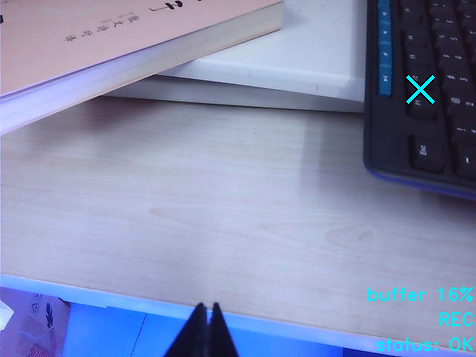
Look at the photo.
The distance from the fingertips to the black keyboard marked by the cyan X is 15.5 cm.
